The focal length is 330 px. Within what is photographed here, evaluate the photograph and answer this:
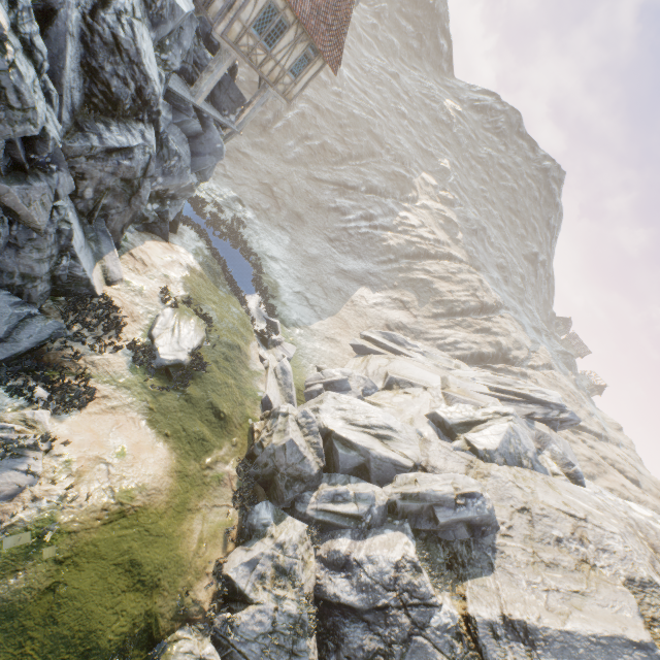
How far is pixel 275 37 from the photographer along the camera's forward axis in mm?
15453

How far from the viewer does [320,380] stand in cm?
2220

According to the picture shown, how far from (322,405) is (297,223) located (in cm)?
2302

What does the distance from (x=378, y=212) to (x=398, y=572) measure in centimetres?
3994

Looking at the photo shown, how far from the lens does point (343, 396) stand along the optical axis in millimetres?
19406

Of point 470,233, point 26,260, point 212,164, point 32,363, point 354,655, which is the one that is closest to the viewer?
point 26,260

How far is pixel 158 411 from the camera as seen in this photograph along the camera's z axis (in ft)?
37.4

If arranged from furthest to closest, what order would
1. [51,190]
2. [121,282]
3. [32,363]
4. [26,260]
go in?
[121,282] → [32,363] → [26,260] → [51,190]

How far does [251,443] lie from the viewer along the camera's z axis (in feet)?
48.5

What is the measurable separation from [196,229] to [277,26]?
12197 millimetres

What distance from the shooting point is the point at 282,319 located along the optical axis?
24.5m

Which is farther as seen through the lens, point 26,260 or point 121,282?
point 121,282

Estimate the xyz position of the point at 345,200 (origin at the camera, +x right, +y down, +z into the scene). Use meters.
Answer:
(1.95, -15.81, 40.31)

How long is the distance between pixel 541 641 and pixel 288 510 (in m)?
9.40

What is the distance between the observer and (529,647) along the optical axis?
391 inches

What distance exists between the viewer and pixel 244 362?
17.4 m

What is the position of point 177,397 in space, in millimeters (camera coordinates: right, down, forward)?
(-5740, 2549, 12453)

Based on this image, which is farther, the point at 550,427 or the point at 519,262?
the point at 519,262

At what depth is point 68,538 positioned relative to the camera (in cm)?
712

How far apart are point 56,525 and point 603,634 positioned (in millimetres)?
15197

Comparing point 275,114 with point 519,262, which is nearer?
point 275,114

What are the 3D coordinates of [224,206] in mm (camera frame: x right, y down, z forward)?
(-8789, -10246, 27438)

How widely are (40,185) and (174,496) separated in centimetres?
892
